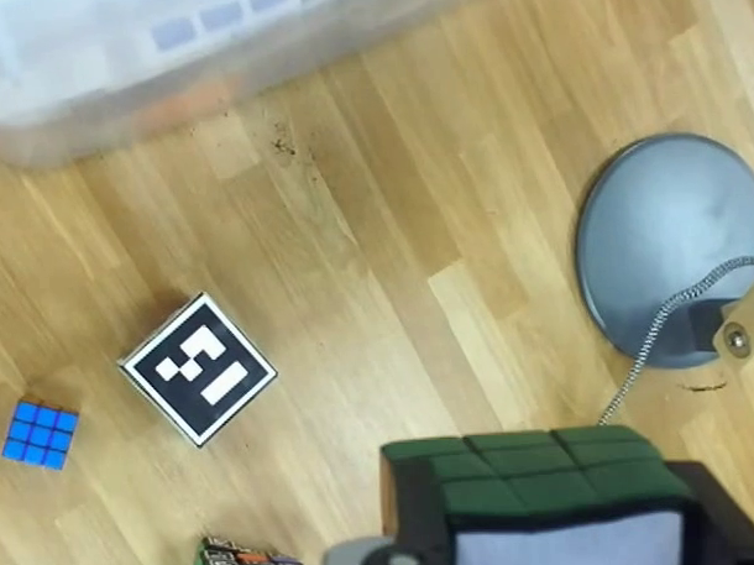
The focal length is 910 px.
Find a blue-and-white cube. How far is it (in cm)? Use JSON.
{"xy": [41, 432], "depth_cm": 45.3}
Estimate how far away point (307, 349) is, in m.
0.519
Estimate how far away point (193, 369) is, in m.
0.446
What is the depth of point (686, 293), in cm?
52.1
